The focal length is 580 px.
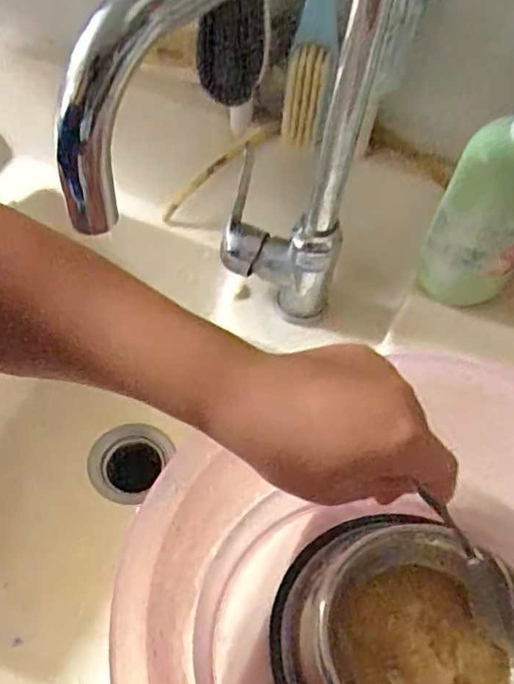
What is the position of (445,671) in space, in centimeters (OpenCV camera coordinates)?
(10.7, 19.1, 32.0)

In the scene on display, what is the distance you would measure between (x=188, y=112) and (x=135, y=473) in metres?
0.41

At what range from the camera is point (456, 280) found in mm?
464

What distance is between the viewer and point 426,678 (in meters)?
0.32

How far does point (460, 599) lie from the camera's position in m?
0.34

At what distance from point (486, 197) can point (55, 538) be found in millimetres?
561

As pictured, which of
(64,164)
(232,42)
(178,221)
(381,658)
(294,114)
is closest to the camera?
(64,164)

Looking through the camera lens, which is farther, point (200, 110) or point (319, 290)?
point (200, 110)

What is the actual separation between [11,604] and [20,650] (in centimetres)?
5.4

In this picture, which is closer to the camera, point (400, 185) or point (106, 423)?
point (400, 185)

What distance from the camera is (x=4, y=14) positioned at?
2.573ft

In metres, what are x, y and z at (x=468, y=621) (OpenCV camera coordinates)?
(0.123, 0.167, 0.336)

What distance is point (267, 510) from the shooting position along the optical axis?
380 millimetres

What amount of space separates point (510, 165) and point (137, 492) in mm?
514

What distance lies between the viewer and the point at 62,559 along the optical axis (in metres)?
0.64

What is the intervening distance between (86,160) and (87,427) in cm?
51.4

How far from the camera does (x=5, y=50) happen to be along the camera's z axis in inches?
23.72

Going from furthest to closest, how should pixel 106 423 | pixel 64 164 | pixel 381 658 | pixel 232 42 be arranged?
pixel 106 423 > pixel 232 42 > pixel 381 658 > pixel 64 164

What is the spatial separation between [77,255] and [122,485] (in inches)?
18.94

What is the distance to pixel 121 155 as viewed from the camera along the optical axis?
29.84 inches

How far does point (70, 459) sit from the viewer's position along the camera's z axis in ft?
2.32

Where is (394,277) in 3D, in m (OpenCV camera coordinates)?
(0.127, -0.054, 0.607)

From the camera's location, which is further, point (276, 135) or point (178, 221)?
point (178, 221)
